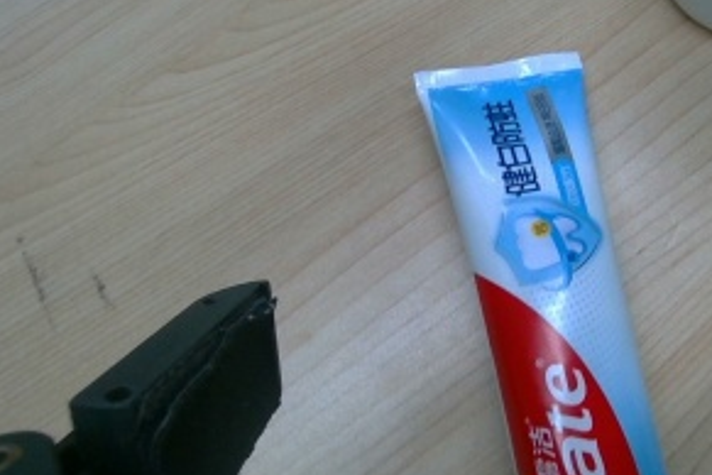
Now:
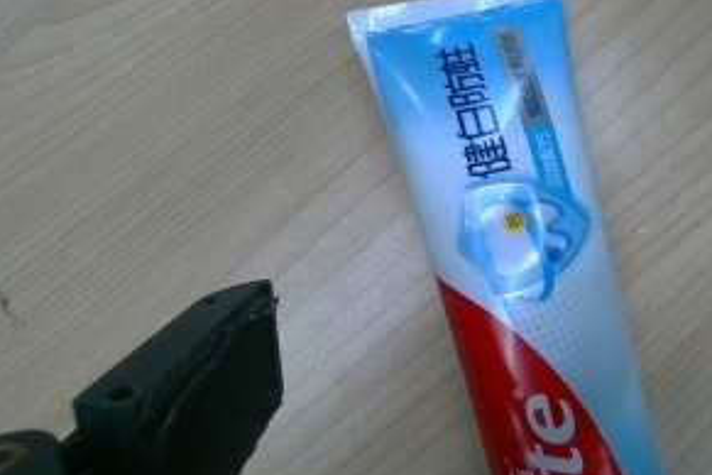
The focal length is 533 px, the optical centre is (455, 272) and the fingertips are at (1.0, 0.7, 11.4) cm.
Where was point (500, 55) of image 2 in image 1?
[533, 109]
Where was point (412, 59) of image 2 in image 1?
[463, 110]
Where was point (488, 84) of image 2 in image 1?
[523, 129]
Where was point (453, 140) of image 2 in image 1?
[494, 168]
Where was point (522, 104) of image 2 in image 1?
[550, 144]
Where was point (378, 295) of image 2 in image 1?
[420, 296]
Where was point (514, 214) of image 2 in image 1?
[541, 224]
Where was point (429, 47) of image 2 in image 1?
[477, 102]
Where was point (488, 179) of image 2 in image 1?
[521, 197]
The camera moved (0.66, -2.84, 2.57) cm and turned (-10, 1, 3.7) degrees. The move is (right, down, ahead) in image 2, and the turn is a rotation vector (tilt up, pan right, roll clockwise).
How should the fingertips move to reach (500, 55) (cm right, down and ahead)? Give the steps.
Match in image 1: (533, 109)
Lens distortion: small
Corrected for the turn = (533, 109) rotated by (10, -1, -3.7) degrees = (514, -4)
Parallax in y = -4 − 55 = -59 px
Pixels from centre = -4 − 272 = -276 px
Depth = (focal length × move down − pixels from centre × move ahead) / parallax = (533 × (-2.84) − (-276) × 2.57) / (-59) = (-1513.72 − (-709.32)) / (-59) = -804.4 / (-59) = 13.6 cm
Right of the camera = (x − centre x) × depth / focal length = (500 − 455) × 13.6 / 533 = 1.1 cm
Down from the camera = (y − centre y) × depth / focal length = (55 − 272) × 13.6 / 533 = -5.5 cm
Offset = (right, down, depth) − fingertips = (1.1, -5.5, 13.6) − (1.0, 0.7, 11.4) = (0.1, -6.2, 2.2) cm
Is that point where the fingertips would close? no
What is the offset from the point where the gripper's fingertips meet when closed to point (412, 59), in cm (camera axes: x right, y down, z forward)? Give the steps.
Match in image 1: (463, 110)
Lens distortion: small
Corrected for the turn = (463, 110) rotated by (10, -1, -3.7) degrees = (440, 2)
Parallax in y = 2 − 59 = -57 px
Pixels from centre = 2 − 272 = -270 px
Depth = (focal length × move down − pixels from centre × move ahead) / parallax = (533 × (-2.84) − (-270) × 2.57) / (-57) = (-1513.72 − (-693.9)) / (-57) = -819.82 / (-57) = 14.4 cm
Right of the camera = (x − centre x) × depth / focal length = (412 − 455) × 14.4 / 533 = -1.2 cm
Down from the camera = (y − centre y) × depth / focal length = (59 − 272) × 14.4 / 533 = -5.8 cm
Offset = (right, down, depth) − fingertips = (-1.2, -5.8, 14.4) − (1.0, 0.7, 11.4) = (-2.2, -6.5, 3.0) cm
Is that point where the fingertips would close? no
